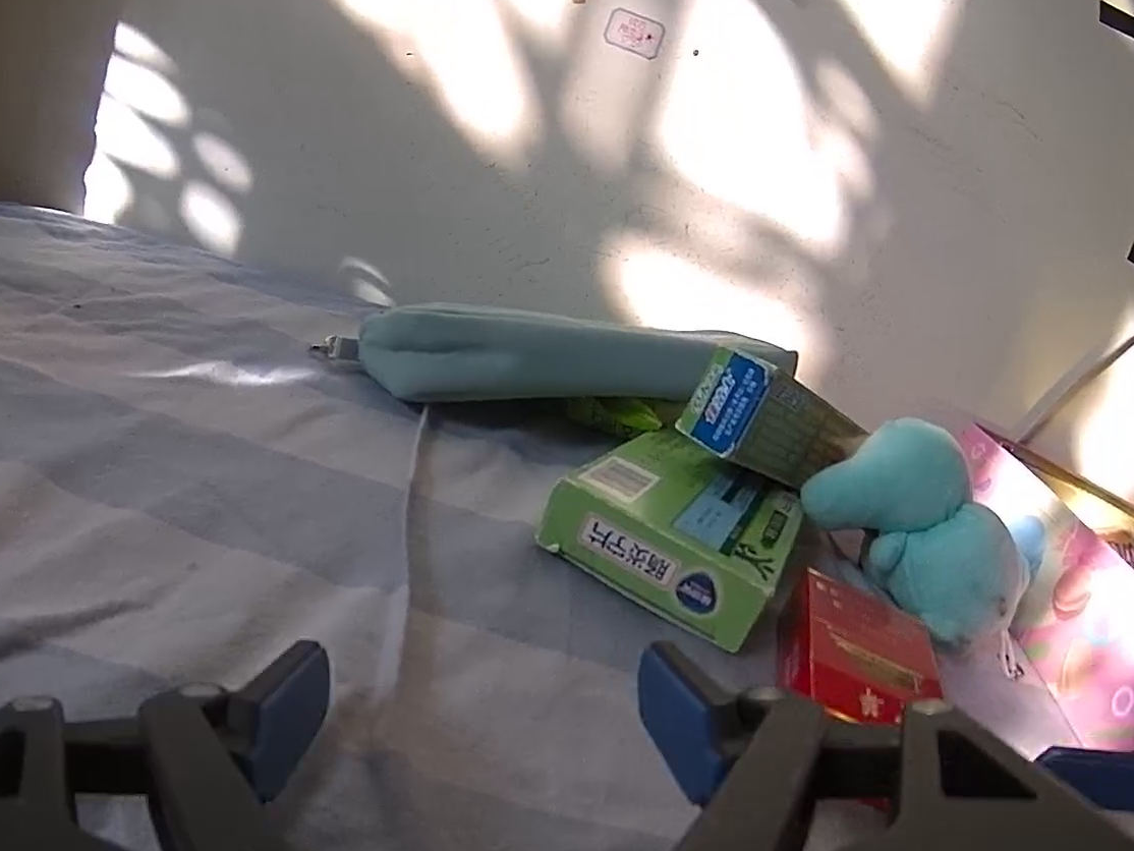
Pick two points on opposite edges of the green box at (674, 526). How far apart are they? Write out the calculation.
Actual span ≈ 7.7 cm
Endpoints: (572, 473), (778, 580)
Span in the image = √((778 - 572)² + (580 - 473)²) = 232 px
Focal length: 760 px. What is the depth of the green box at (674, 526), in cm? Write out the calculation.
Distance from the camera = focal length × actual span / span in the image = 760 × 7.7 / 232 = 25.2 cm
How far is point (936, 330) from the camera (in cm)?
45.7
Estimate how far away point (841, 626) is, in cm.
22.8
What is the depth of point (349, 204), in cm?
46.0
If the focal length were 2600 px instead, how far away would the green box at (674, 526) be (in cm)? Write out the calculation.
Distance from the camera = focal length × actual span / span in the image = 2600 × 7.7 / 232 = 86.3 cm
